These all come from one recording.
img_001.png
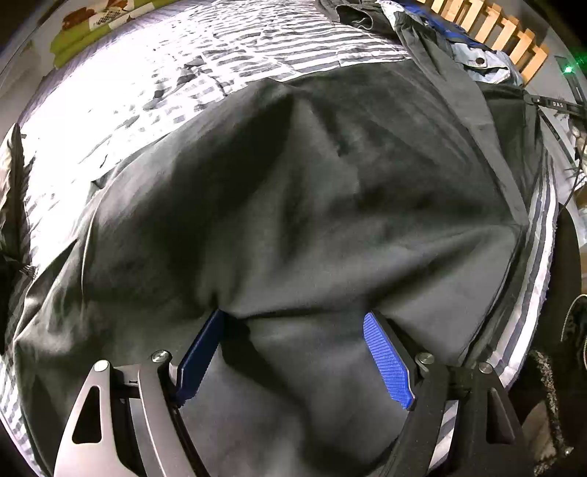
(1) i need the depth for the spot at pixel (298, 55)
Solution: 208 mm
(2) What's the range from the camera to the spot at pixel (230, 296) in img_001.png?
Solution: 115 mm
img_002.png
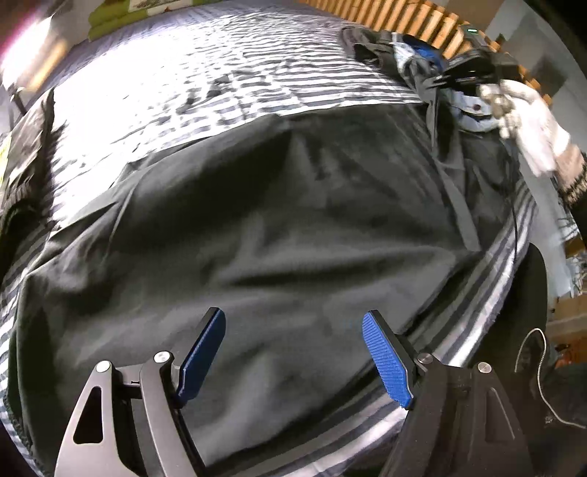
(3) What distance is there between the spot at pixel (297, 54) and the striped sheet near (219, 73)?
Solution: 166 mm
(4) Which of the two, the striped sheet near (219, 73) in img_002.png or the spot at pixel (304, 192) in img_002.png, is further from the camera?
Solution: the striped sheet near (219, 73) in img_002.png
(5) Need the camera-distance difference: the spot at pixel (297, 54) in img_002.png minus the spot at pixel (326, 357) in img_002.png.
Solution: 170 mm
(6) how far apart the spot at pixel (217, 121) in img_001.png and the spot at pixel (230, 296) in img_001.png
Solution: 105 mm
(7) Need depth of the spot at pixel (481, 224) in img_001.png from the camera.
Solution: 139 mm
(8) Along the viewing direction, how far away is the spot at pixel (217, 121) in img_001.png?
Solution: 118 mm
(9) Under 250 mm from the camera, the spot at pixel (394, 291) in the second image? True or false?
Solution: true
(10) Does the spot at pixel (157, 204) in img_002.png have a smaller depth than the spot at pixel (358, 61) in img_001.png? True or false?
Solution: true
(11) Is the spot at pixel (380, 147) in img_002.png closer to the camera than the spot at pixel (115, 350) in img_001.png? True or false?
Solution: false
